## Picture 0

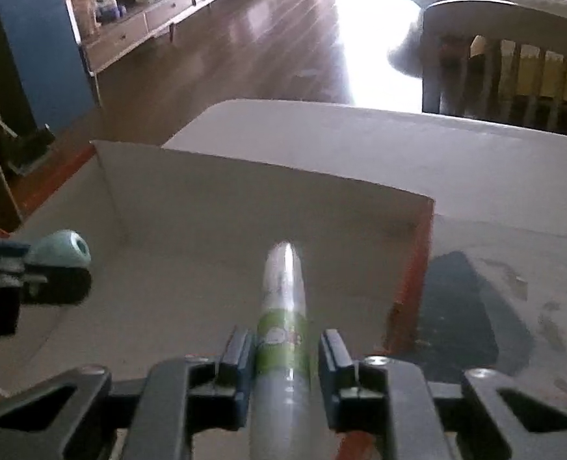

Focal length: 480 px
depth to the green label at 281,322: 13.5 cm
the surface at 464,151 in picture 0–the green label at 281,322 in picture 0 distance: 43.2 cm
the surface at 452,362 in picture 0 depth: 32.0 cm
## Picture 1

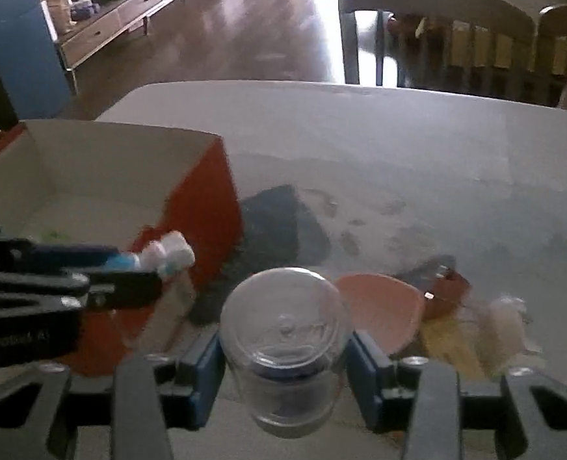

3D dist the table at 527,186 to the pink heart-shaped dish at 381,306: 24.6 cm
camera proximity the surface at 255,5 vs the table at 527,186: The table at 527,186
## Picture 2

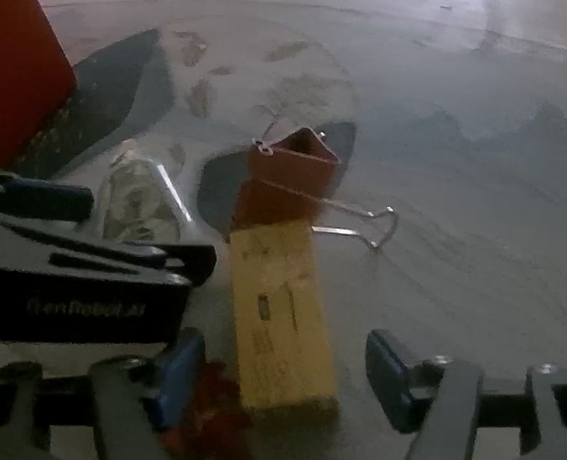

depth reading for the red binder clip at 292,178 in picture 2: 18.3 cm
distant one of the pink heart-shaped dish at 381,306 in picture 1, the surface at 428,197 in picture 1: The surface at 428,197 in picture 1
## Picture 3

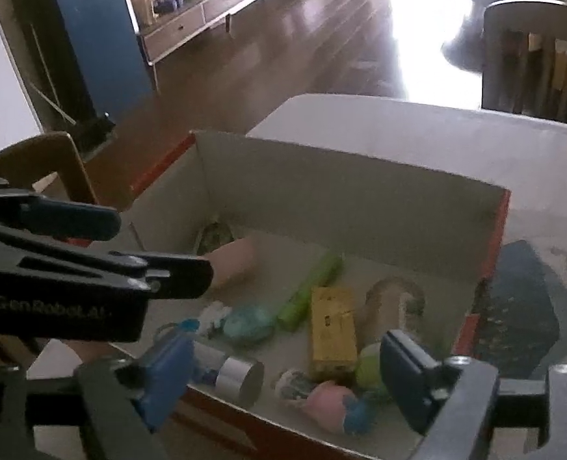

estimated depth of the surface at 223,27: 317.5 cm
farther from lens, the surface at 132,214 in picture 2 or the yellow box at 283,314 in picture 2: The surface at 132,214 in picture 2
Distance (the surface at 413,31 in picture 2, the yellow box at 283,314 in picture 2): 22.7 cm
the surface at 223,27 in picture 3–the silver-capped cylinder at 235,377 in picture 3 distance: 325.9 cm
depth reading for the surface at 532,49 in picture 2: 27.3 cm
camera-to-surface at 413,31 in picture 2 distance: 29.7 cm
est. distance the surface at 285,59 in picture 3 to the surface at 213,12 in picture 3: 61.3 cm
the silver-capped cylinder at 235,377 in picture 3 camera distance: 31.7 cm
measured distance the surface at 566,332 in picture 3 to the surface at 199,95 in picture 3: 236.7 cm
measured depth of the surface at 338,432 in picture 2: 16.7 cm
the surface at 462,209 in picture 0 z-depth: 43.4 cm
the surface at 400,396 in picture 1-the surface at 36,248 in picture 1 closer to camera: The surface at 400,396 in picture 1
